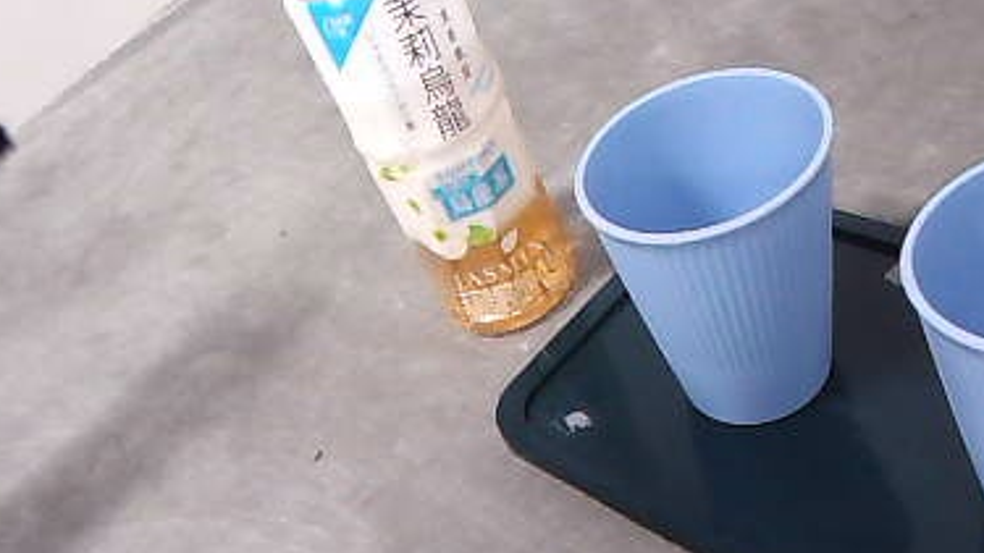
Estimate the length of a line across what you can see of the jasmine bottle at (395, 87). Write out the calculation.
Real size ≈ 5.7 cm
Opposite edges: (343, 114), (481, 45)
Size in the image = √((481 - 343)² + (114 - 45)²) = 154 px
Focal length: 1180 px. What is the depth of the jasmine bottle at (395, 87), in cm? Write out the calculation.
Distance = focal length × real size / size in the image = 1180 × 5.7 / 154 = 43.7 cm
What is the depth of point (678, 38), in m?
0.62
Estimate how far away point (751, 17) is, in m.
0.61
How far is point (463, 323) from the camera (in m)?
0.54
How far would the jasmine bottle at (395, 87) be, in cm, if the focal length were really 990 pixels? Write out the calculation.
Distance = focal length × real size / size in the image = 990 × 5.7 / 154 = 36.6 cm
